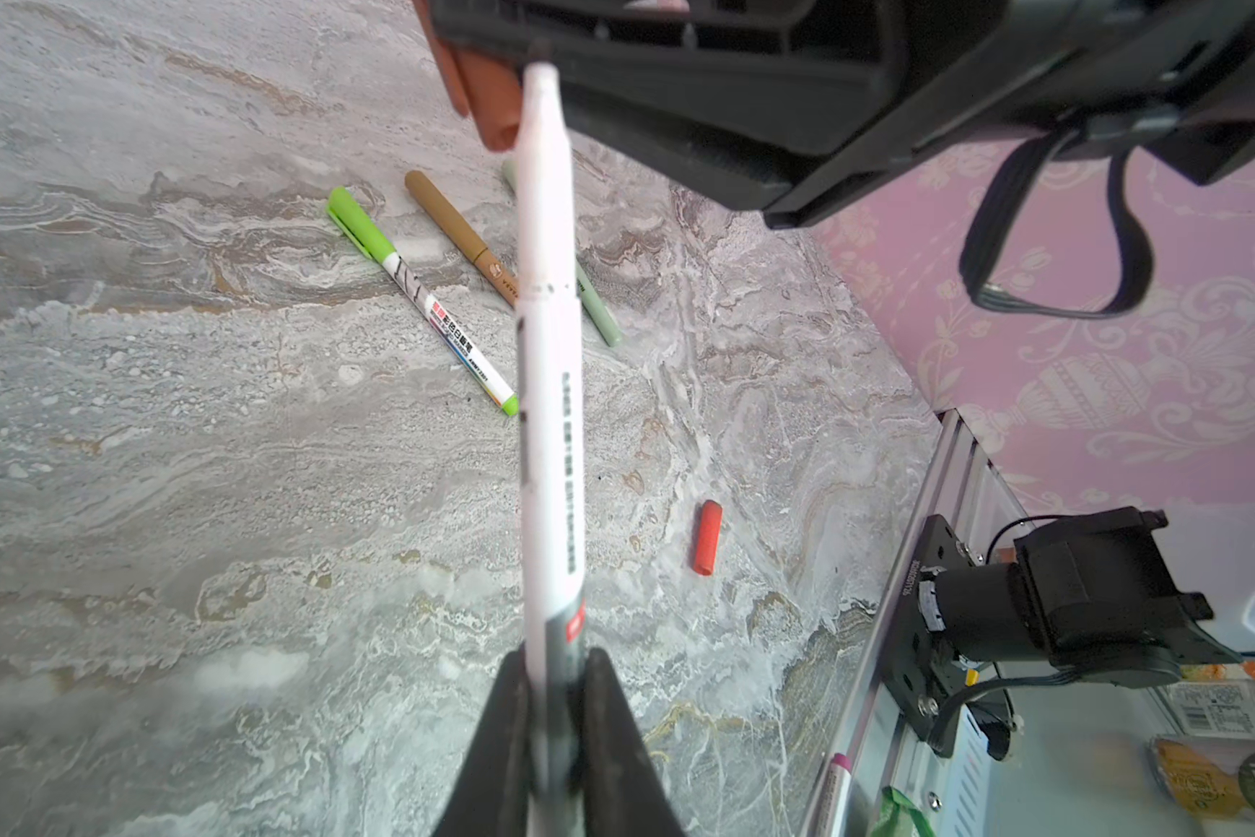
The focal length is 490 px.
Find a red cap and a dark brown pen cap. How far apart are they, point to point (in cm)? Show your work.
Red cap: at (706, 535), depth ≈ 29.4 cm
Dark brown pen cap: at (486, 98), depth ≈ 9.3 cm
Offset in the image plane ≈ 16.8 cm
Depth offset = 29.4 − 9.3 = 20.1 cm
Total distance = √(offset in the image plane² + depth offset²) = √(16.8² + 20.1²) = 26.2 cm
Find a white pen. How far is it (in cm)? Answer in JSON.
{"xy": [548, 347], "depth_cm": 7.0}
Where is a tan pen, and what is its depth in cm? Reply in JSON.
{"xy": [461, 235], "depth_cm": 28.1}
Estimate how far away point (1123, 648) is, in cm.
28.4
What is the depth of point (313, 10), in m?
0.302
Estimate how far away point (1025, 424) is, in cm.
57.3
